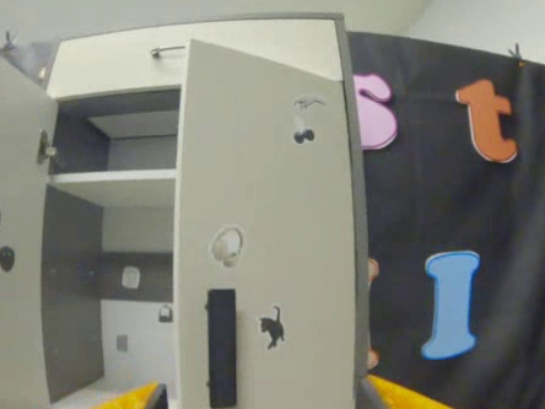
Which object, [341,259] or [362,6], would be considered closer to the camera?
[341,259]

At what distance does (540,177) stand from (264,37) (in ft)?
2.898

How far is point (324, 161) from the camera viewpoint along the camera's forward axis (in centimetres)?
52.5

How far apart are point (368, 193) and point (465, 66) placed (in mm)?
577

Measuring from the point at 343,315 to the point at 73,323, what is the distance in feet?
1.649

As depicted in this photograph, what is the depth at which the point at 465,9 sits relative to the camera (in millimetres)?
1735

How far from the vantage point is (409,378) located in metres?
0.849

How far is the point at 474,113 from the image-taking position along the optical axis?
0.981 metres

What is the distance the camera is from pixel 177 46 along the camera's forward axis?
0.607 meters

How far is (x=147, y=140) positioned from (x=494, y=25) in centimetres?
173.0

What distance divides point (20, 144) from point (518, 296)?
116.8cm

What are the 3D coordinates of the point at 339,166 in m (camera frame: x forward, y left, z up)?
(0.542, -0.094, 0.061)

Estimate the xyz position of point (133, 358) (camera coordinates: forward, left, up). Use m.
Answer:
(0.761, 0.304, -0.380)

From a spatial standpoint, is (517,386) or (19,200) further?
(517,386)

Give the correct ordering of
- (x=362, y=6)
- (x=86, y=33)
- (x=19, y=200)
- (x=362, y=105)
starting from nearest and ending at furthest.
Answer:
(x=19, y=200) → (x=86, y=33) → (x=362, y=105) → (x=362, y=6)

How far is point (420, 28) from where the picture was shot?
223.3 centimetres

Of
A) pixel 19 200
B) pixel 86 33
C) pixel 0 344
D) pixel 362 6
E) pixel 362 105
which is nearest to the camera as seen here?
pixel 0 344

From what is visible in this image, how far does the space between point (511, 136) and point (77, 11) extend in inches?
98.45

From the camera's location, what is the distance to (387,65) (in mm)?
1001

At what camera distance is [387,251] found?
89.8 centimetres

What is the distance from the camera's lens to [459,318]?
2.880ft

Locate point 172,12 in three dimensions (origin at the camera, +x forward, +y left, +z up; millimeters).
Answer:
(2218, 631, 1418)

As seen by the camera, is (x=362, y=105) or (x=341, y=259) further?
(x=362, y=105)
